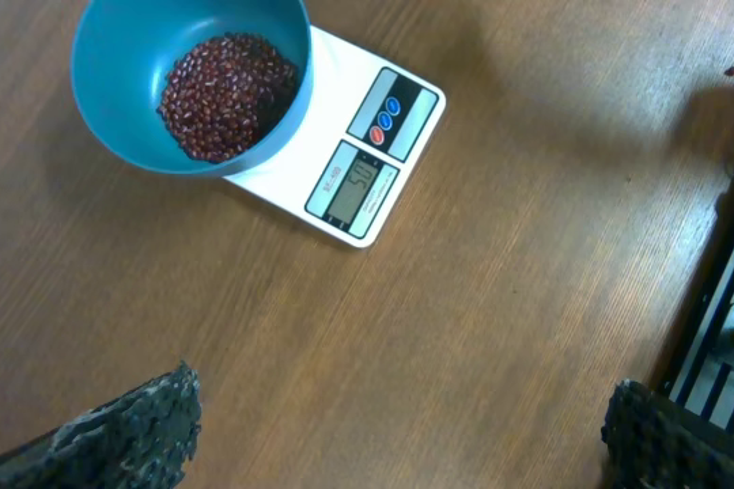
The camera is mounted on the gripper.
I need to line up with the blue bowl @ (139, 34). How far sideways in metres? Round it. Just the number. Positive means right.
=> -0.21
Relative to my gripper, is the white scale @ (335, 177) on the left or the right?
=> left
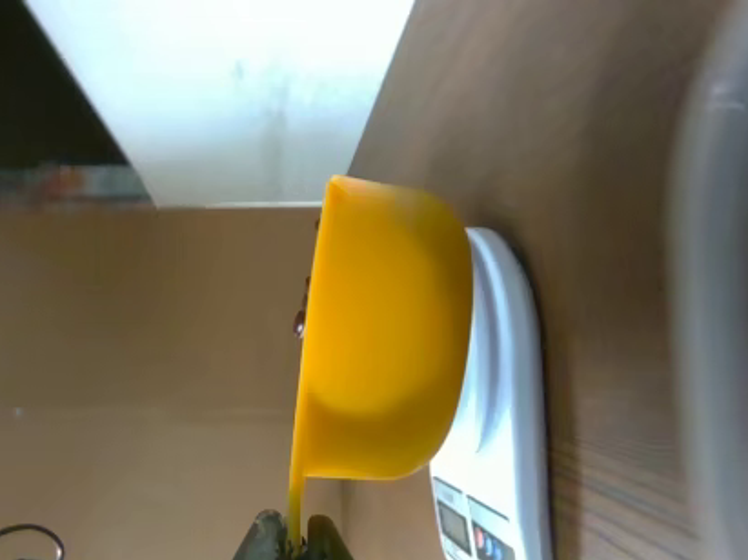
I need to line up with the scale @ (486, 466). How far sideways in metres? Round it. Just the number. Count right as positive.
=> 0.10
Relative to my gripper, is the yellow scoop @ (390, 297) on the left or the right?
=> right
